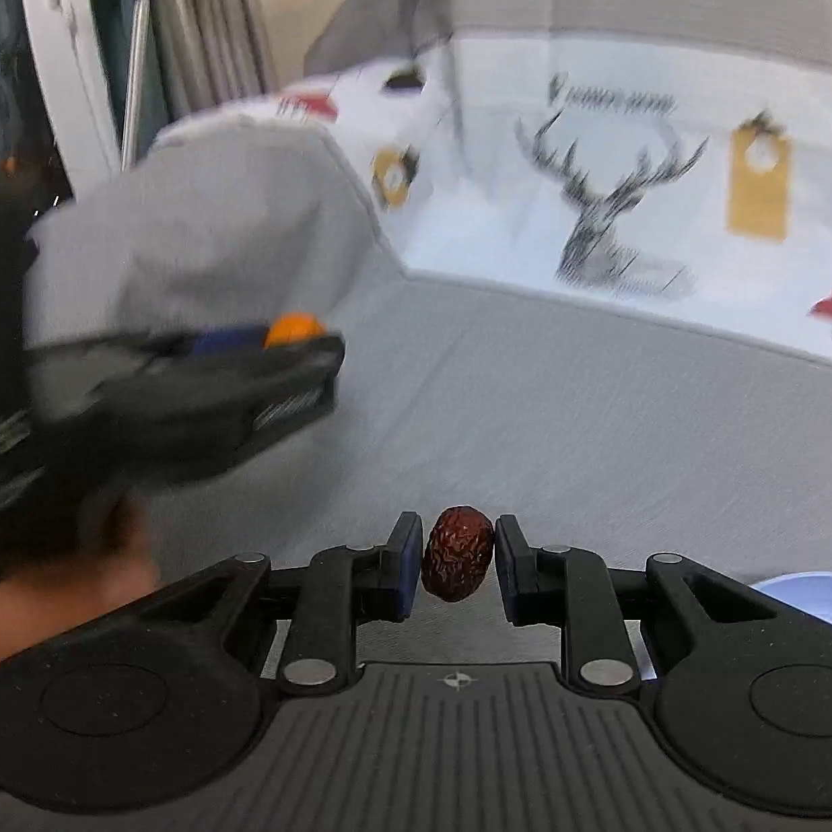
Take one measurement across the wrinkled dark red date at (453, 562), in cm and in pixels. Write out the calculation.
Physical span ≈ 2.6 cm
Endpoints: (440, 597), (475, 509)
Apparent span = sqrt((475 - 440)^2 + (597 - 509)^2) = 95 px
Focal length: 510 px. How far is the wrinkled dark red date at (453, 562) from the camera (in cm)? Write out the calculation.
Distance = focal length * physical span / apparent span = 510 * 2.6 / 95 = 14.0 cm
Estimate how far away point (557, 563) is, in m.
0.098
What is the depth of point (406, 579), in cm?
9.8
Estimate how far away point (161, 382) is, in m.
0.120
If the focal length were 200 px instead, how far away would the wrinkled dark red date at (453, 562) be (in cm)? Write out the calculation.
Distance = focal length * physical span / apparent span = 200 * 2.6 / 95 = 5.5 cm
